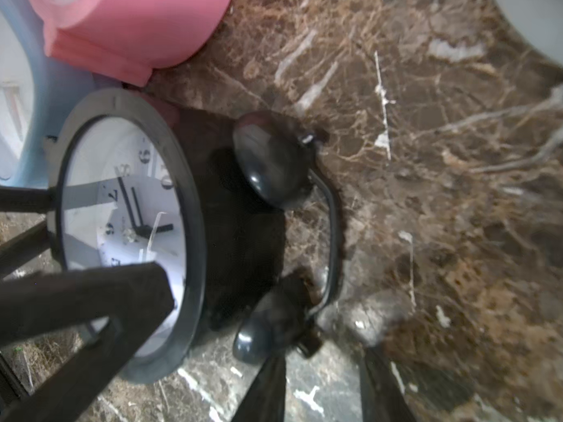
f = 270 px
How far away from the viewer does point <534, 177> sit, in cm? 6.7
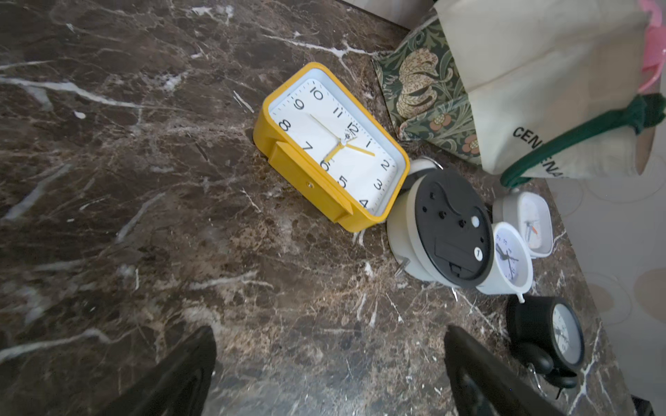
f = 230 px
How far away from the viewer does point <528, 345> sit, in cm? 28.8
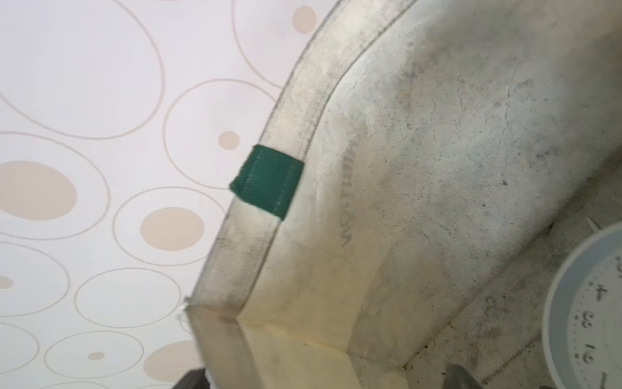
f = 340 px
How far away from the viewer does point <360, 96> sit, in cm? 18.6
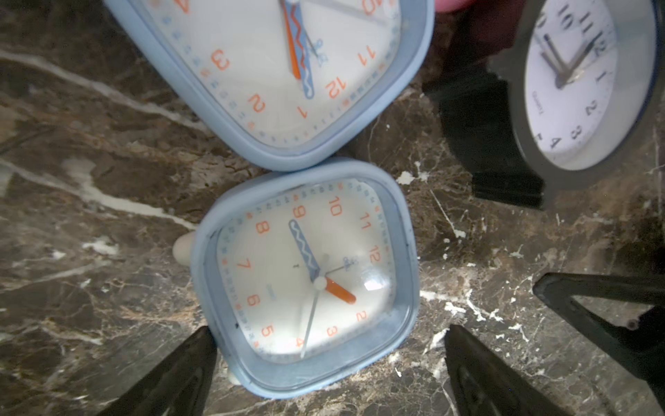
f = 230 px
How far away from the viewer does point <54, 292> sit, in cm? 10.5
